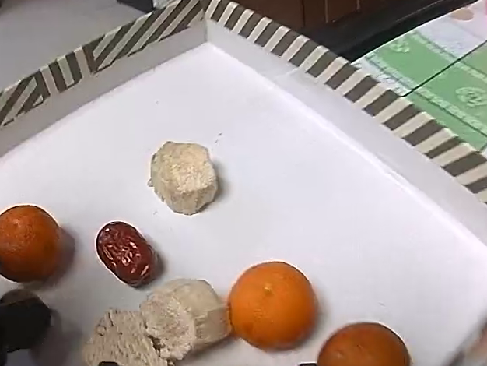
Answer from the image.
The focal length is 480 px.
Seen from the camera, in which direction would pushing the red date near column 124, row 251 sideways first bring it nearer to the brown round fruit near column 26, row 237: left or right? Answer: left
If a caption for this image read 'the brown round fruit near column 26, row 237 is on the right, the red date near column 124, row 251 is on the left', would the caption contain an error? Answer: yes
